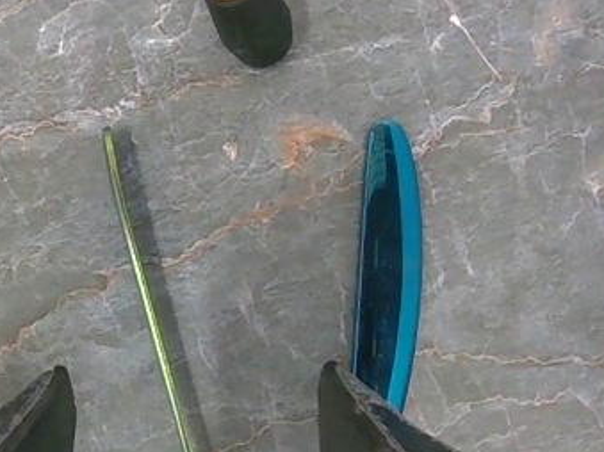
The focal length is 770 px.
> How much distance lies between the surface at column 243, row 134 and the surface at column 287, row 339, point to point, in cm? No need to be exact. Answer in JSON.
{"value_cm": 6}
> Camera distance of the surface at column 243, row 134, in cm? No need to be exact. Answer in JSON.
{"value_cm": 22}
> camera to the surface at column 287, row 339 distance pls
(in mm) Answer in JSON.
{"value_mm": 214}
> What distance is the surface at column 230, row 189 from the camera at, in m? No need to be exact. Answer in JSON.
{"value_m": 0.22}
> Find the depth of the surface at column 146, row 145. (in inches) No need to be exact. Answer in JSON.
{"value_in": 9}
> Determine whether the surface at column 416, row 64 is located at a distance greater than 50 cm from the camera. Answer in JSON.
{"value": false}
